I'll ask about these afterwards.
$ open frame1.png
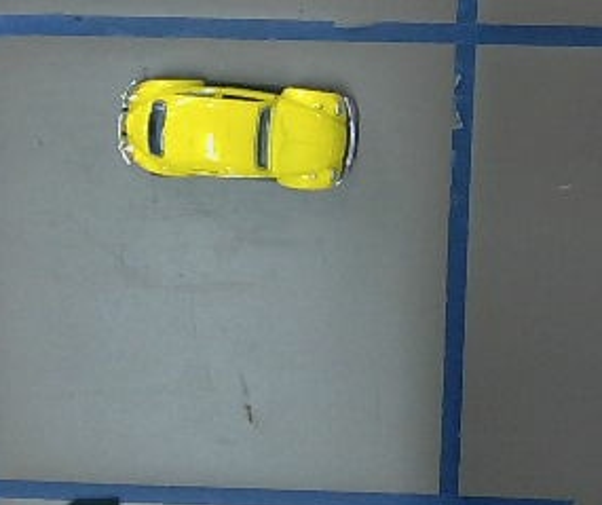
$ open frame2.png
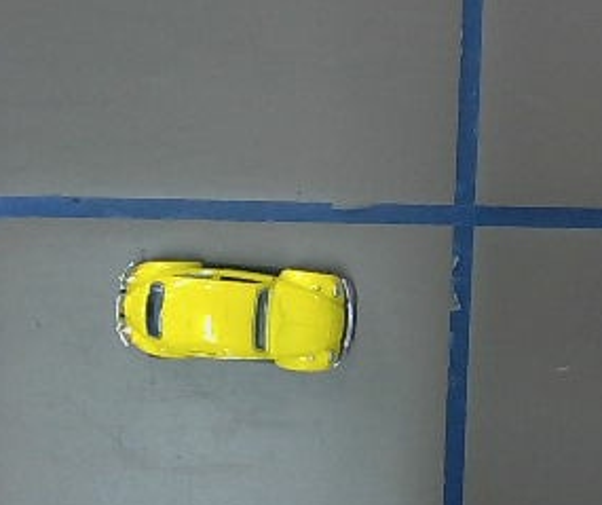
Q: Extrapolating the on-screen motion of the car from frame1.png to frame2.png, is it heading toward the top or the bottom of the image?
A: The bottom.
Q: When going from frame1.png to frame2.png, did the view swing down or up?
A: Up.
